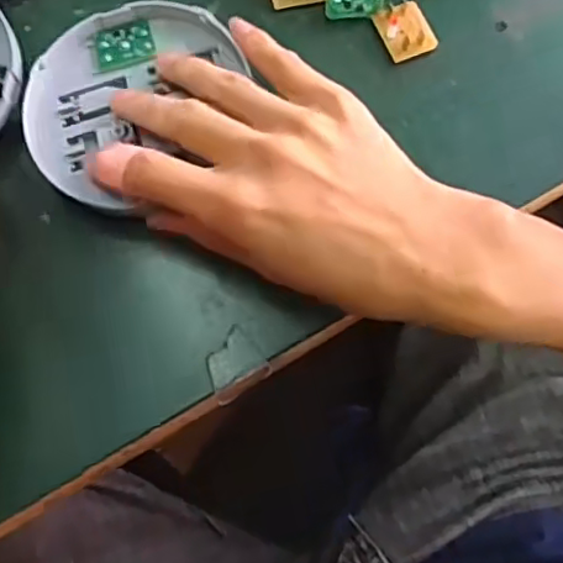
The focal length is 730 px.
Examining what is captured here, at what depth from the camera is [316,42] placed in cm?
35.7

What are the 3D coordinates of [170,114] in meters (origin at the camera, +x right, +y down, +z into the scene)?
(-0.046, -0.070, 0.295)

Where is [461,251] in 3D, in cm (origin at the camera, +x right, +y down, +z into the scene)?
(6.8, -1.3, 28.0)

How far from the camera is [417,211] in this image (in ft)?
0.920

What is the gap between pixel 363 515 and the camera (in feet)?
1.719

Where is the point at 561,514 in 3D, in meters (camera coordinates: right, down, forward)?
(0.181, 0.146, 0.515)

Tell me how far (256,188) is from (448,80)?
14.8 centimetres

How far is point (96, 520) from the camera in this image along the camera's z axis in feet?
1.802

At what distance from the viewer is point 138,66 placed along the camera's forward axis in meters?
0.336

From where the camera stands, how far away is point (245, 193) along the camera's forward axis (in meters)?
0.267

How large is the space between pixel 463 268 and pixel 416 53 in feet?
0.440

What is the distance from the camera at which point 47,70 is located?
1.093 feet

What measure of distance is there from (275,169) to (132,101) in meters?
0.088

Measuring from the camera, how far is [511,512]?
519 millimetres

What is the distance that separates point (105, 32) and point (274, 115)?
4.63 inches

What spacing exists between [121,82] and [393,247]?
0.516 feet

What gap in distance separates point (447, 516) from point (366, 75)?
0.989 feet

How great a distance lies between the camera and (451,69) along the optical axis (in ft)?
1.183
